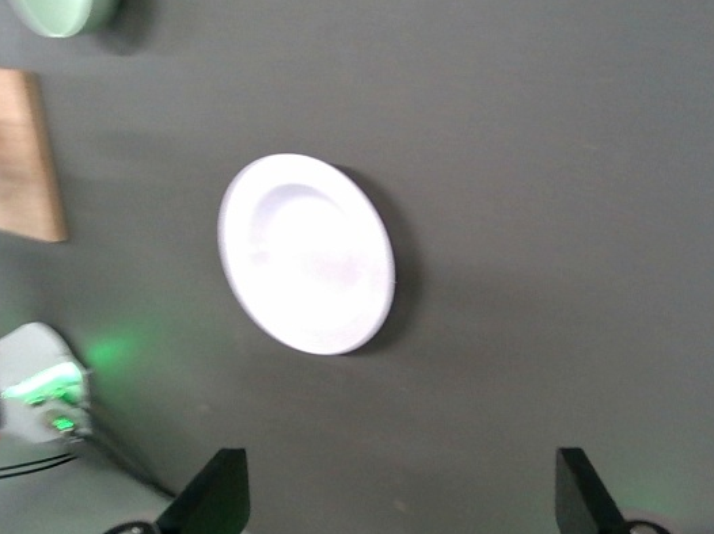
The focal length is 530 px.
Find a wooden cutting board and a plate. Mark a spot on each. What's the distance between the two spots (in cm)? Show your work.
Wooden cutting board: at (25, 208), depth: about 78.2 cm
Plate: at (306, 251), depth: about 57.8 cm
Gap in the image plane: about 47.7 cm
Depth gap = 78.2 - 57.8 = 20.4 cm
Distance = sqrt(gap in the image plane^2 + depth gap^2) = sqrt(47.7^2 + 20.4^2) = 51.9 cm
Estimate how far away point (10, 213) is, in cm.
80.1
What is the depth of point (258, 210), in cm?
57.1
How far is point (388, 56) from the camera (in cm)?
48.2
